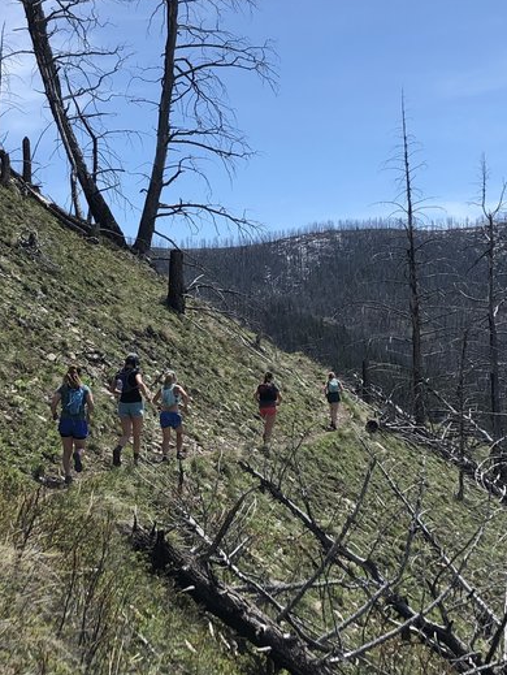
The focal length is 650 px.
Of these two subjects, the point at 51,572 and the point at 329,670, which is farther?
the point at 329,670

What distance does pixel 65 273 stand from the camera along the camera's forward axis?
48.9 ft

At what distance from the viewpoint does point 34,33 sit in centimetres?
1880

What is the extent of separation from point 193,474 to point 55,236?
9.16 meters

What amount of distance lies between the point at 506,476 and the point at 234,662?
606 cm

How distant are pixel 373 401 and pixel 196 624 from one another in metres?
20.0

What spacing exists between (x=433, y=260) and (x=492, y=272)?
162 inches

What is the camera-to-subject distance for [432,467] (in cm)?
1803

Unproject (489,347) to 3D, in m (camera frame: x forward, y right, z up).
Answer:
(20.09, 7.24, -0.32)

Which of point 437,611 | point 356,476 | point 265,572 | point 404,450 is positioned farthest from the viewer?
point 404,450

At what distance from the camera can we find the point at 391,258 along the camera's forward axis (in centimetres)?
2267

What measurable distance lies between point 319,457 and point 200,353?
4055mm

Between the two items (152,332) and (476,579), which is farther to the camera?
(152,332)

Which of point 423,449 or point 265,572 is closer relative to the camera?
point 265,572

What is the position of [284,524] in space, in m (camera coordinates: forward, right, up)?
(10.01, 0.47, -2.89)

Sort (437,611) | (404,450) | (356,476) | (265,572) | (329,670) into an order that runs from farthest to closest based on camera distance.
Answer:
(404,450)
(356,476)
(437,611)
(265,572)
(329,670)

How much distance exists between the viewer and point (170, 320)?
16.5 metres

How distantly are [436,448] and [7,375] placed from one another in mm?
11806

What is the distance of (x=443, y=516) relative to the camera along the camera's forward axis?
13980 mm

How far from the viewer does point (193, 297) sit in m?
19.4

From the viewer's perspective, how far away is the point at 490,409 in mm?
23754

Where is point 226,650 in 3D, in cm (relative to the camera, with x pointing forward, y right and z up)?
(580, -24, -281)

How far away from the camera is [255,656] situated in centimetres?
590
